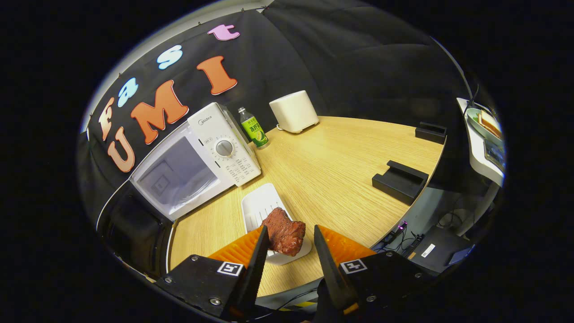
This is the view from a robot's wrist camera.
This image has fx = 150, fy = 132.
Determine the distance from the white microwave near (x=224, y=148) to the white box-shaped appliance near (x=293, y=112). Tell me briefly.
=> roughly 288 millimeters
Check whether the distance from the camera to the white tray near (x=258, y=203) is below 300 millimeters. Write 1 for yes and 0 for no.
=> 1
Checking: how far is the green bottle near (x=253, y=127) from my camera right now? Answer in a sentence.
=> The green bottle near (x=253, y=127) sits about 523 millimeters away.
